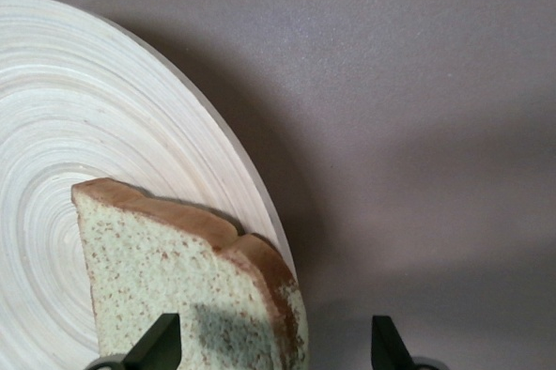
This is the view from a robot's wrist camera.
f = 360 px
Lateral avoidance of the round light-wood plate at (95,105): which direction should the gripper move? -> right
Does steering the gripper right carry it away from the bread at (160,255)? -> Yes.
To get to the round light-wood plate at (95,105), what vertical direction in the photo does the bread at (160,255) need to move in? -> up
